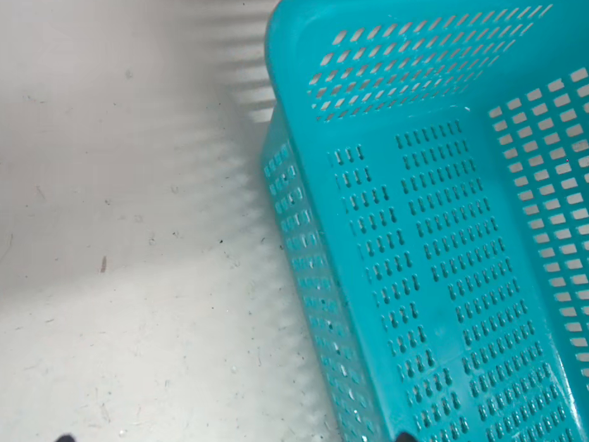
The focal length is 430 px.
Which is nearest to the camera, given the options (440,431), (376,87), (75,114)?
(75,114)

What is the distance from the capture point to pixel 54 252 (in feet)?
0.68

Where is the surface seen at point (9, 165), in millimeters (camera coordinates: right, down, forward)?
(-149, -27, 203)

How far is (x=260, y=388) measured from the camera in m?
0.25

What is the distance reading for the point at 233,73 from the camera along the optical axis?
0.28m

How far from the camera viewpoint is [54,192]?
21.2 centimetres

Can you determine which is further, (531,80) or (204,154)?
(531,80)

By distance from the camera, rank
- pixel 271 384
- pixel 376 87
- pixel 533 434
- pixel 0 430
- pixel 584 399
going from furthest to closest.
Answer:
pixel 584 399
pixel 533 434
pixel 376 87
pixel 271 384
pixel 0 430

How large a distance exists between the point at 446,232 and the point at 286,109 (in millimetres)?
201

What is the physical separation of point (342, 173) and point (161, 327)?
0.497 ft

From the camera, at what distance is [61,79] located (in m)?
0.22

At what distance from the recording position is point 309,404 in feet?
0.85

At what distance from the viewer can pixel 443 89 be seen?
0.33 m

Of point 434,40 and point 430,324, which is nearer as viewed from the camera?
point 434,40

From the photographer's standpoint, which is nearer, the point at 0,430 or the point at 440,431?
the point at 0,430

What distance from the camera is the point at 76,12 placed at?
0.23 m

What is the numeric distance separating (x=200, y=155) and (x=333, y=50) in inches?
3.74

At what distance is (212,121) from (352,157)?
0.10m

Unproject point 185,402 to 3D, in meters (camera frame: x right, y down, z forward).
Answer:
(-0.060, 0.091, 0.226)

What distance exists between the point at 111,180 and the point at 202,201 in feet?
0.18

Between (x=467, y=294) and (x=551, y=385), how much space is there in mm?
97

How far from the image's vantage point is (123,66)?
0.794 ft

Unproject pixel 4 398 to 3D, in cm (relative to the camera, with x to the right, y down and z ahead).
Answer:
(-13.7, 7.8, 18.6)
